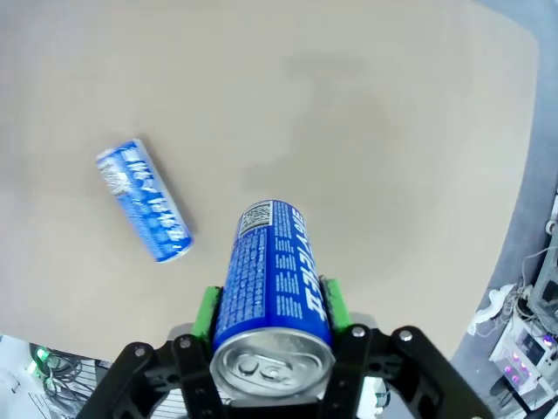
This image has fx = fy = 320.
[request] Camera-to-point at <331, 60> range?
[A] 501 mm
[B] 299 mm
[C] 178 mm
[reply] [B] 299 mm
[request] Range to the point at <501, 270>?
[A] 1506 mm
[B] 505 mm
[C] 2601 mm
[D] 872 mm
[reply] [A] 1506 mm
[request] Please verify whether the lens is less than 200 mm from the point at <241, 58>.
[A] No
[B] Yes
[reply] [A] No
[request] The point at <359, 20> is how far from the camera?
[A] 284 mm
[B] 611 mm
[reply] [A] 284 mm
